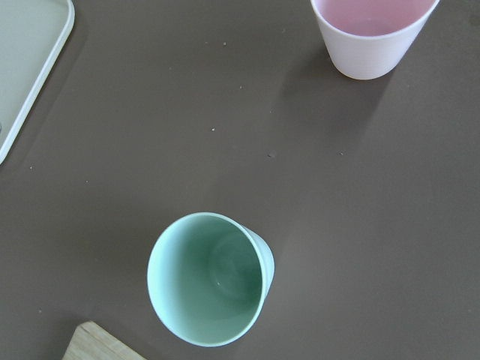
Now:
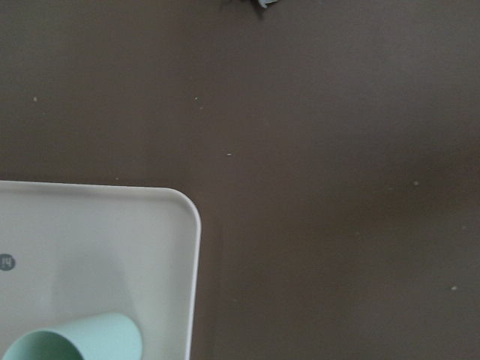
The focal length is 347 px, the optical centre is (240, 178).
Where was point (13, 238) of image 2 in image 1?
out of view
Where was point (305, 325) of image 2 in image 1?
[121, 124]
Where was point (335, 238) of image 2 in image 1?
[170, 67]
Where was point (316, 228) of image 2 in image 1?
[161, 56]
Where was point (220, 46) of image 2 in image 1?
out of view
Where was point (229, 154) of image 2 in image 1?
out of view
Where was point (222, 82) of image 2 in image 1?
out of view
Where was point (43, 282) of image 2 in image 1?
out of view
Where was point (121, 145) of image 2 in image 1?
out of view
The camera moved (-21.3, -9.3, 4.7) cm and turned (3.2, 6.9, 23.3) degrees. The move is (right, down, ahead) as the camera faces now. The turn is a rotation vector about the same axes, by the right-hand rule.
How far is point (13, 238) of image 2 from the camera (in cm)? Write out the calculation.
Same point in image 1: out of view, so can't triangulate
Estimated depth ≈ 33.9 cm
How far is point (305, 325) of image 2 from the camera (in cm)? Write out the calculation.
Same point in image 1: (121, 124)
Lens distortion: small
Without the rotation = (121, 124) rotated by (-3.2, -6.9, -23.3) degrees = (65, 203)
Shift in x = 65 - 305 = -240 px
Pixels from centre = 65 - 240 = -175 px
Depth = (focal length · move right - pixels from centre · move ahead) / shift = (347 · (-21.3) - (-175) · 4.7) / (-240) = (-7391.1 - (-822.5)) / (-240) = -6568.6 / (-240) = 27.4 cm
